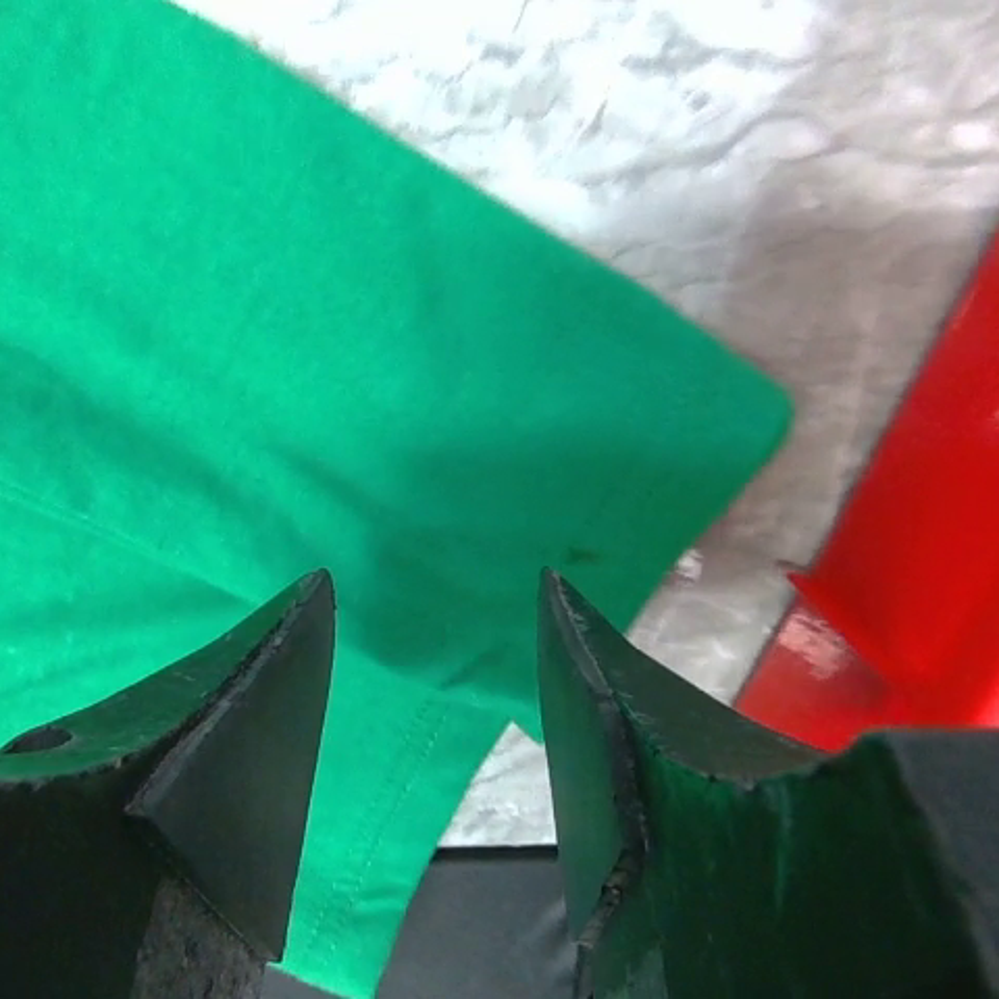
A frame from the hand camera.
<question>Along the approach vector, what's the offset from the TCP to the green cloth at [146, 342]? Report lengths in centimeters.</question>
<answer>4.6</answer>
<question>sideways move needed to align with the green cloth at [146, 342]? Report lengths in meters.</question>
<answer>0.058 to the left</answer>
